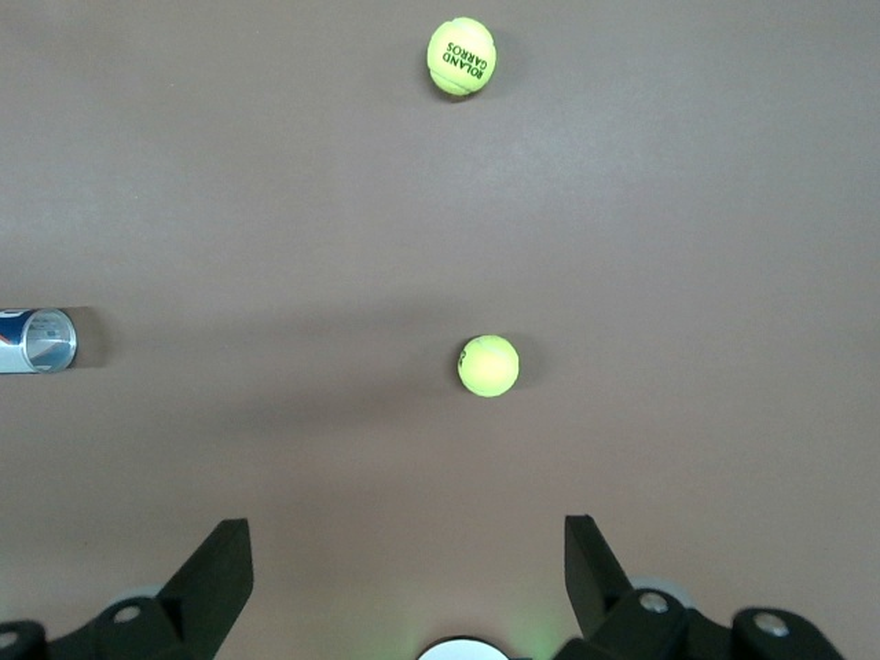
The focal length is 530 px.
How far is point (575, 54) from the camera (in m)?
0.554
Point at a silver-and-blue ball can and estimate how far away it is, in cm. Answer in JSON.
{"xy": [37, 341], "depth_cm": 57.4}
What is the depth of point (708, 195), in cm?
57.8
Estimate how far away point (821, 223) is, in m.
0.579
